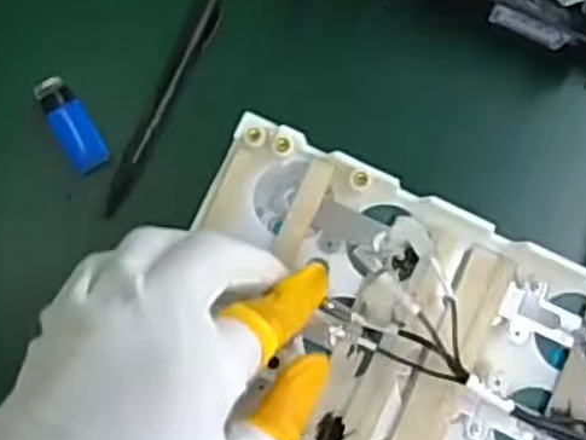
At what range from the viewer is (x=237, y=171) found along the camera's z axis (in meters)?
0.344

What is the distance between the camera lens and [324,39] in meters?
0.520

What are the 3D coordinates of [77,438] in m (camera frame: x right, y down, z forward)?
(-0.065, 0.066, 0.250)

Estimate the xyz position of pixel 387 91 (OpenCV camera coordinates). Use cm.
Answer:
(5.9, -8.1, 52.9)

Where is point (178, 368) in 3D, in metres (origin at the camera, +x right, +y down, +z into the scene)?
(-0.036, 0.046, 0.259)

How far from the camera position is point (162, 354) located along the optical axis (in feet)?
0.842

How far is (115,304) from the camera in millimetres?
271

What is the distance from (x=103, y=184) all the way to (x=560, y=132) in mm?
282

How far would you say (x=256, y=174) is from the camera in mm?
344

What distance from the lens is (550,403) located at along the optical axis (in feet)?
1.114

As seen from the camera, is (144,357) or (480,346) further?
(480,346)

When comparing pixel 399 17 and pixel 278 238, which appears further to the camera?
pixel 399 17

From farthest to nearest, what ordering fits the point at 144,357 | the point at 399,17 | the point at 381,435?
1. the point at 399,17
2. the point at 381,435
3. the point at 144,357

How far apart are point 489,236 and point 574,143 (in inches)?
8.29

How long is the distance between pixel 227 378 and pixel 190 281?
0.116ft

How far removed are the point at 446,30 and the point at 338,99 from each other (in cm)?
7.8

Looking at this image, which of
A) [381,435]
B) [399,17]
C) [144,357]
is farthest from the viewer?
[399,17]

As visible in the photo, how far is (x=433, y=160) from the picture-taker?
534mm

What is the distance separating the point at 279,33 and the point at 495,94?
140 millimetres

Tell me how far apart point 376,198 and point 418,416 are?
3.51 inches

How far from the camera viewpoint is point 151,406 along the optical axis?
254 mm

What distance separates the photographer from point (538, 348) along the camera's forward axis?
0.343 m

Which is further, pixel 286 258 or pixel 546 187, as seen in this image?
pixel 546 187
